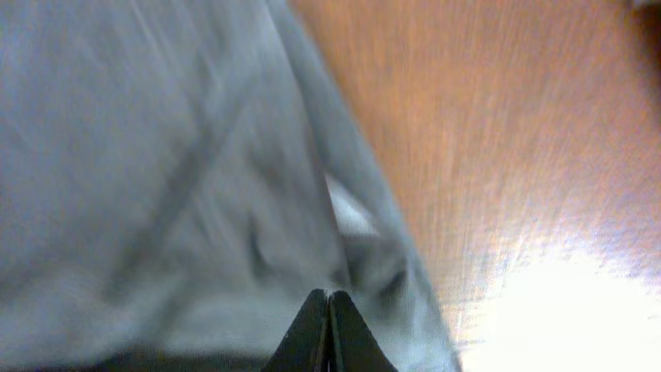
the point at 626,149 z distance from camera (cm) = 10.3
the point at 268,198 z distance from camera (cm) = 12.5
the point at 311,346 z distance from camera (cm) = 6.2
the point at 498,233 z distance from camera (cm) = 11.1
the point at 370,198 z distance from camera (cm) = 11.8
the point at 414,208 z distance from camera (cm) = 11.5
